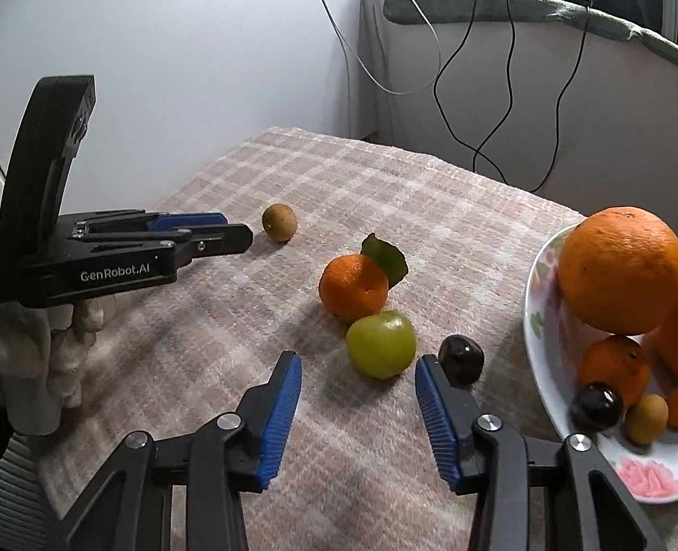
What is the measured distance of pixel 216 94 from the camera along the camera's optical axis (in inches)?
13.73

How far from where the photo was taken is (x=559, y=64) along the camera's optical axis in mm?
298

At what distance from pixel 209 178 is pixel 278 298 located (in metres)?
0.216

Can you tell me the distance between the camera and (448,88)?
1.485ft

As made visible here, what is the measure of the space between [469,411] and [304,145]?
0.335 m

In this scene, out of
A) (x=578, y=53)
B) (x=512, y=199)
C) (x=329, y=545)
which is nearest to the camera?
(x=329, y=545)

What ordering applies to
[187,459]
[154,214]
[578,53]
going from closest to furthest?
[187,459], [154,214], [578,53]

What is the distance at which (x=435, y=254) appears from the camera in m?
0.206

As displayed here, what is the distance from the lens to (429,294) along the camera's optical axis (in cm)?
18.6

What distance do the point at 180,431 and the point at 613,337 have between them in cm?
22.8

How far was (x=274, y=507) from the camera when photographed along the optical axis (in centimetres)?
11.5

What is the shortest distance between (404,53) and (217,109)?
0.348m

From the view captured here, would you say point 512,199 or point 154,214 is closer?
point 154,214

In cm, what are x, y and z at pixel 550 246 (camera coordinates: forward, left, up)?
(15.1, -11.9, 1.7)

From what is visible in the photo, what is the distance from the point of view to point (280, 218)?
22.6cm

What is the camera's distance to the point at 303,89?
0.452 meters

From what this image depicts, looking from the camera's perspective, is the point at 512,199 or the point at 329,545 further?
the point at 512,199

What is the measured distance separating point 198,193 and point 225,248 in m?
0.175

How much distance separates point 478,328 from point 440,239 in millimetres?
75

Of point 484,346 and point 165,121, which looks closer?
point 484,346

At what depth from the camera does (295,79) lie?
431mm

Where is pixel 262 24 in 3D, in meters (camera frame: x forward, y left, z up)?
(0.336, 0.113, 0.354)

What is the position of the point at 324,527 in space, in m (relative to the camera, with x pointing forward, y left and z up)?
(0.106, 0.008, -0.109)
